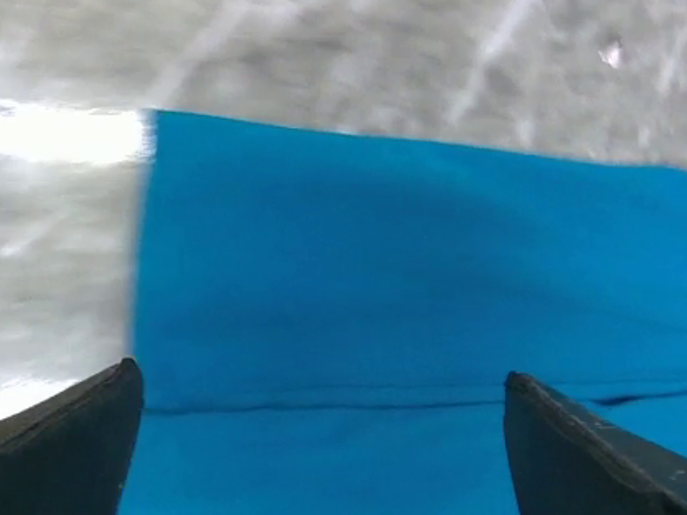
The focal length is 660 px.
Please tell me the depth of the spot at (376, 2) as seen from the camera. Report lengths in mm.
About 238 mm
Taking depth into account, what's the distance between the spot at (671, 200) and the spot at (174, 337)? Report lengths in mm.
About 205 mm
Estimate the extra distance from the camera to the spot at (617, 220) compared with the spot at (532, 484). Report lengths in mm.
About 141 mm
What is the distance between the camera and the spot at (174, 337)? Report lengths in mm.
About 231 mm
i need the depth for the spot at (396, 412)
Report lengths in mm.
About 253 mm
